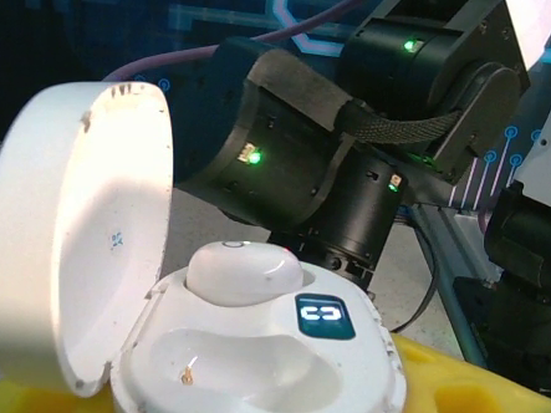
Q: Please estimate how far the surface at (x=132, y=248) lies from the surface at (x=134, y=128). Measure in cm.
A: 2.2 cm
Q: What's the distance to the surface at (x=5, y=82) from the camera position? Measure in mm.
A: 719 mm
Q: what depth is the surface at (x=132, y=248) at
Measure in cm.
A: 8.7 cm
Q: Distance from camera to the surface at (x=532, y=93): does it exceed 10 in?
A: yes
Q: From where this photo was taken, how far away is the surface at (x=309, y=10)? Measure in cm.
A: 64.5 cm
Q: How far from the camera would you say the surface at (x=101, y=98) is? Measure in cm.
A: 6.4 cm
